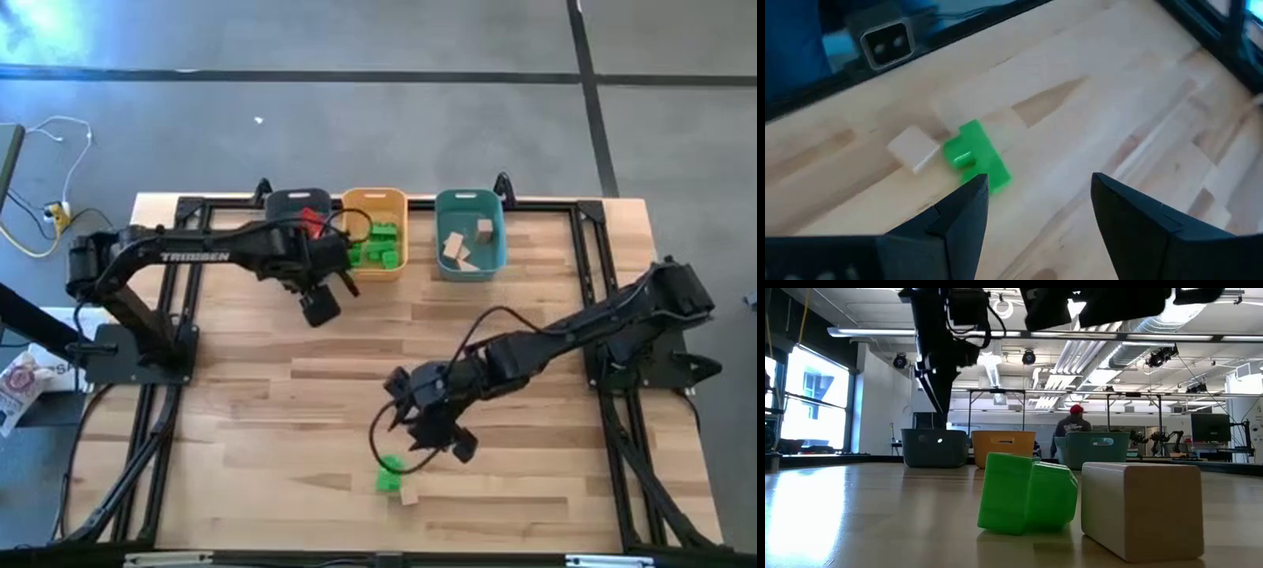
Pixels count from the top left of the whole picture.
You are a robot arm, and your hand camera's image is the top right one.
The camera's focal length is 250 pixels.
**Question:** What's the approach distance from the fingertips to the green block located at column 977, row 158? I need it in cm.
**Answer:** 10.1 centimeters

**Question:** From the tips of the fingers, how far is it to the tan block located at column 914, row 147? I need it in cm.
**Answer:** 13.4 centimeters

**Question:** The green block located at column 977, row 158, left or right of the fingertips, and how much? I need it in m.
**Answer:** left: 0.046 meters

